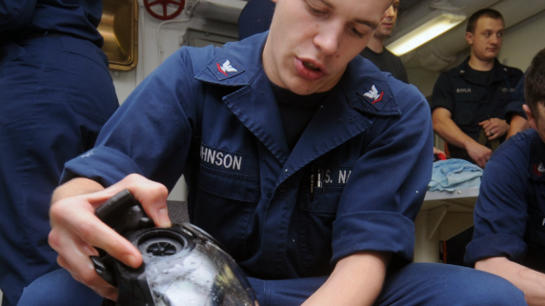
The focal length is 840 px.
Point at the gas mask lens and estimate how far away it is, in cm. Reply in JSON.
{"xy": [204, 302], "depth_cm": 86.2}
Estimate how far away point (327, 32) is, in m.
1.287
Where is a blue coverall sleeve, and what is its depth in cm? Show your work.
Location: (387, 186)
Endpoints: (334, 263), (422, 97)
Span in the image = √((422 - 334)² + (263 - 97)²) = 188 px
Actual span ≈ 31.0 cm
Depth = focal length · actual span / span in the image = 840 · 31.0 / 188 = 138.5 cm
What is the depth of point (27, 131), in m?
1.898
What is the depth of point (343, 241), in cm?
132.4
